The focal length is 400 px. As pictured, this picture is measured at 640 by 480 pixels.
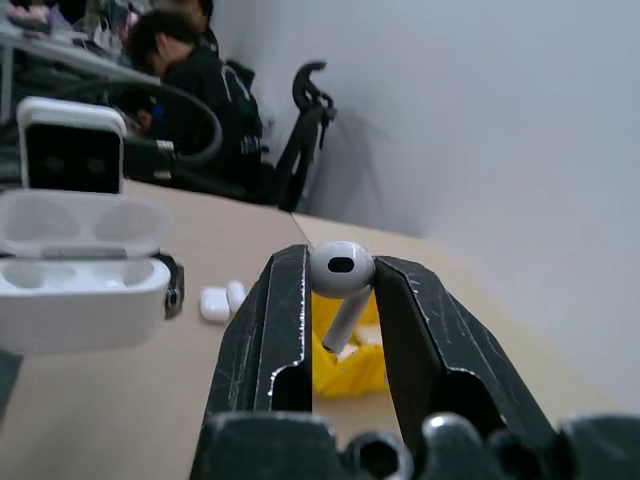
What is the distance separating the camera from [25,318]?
0.107 meters

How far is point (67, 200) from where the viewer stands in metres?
0.117

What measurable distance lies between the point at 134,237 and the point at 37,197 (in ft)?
0.093

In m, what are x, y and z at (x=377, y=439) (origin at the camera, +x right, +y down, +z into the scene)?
(0.008, 0.025, 0.049)

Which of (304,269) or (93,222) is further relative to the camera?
(93,222)

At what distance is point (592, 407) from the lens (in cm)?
57.5

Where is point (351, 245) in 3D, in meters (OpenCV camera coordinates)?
(0.009, 0.002, 0.098)

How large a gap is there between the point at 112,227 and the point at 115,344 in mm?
36

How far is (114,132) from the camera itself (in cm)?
18.4

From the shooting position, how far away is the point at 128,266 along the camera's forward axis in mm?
123

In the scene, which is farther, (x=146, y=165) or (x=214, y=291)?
(x=214, y=291)

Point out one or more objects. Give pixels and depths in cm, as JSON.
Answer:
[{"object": "earbud", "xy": [342, 272], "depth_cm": 9.7}]

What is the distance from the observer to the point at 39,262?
11.1cm

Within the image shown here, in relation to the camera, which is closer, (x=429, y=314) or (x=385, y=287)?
(x=429, y=314)

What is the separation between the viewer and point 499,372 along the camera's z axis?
60 millimetres

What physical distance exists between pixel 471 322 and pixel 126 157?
0.610ft

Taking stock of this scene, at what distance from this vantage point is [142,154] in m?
0.203
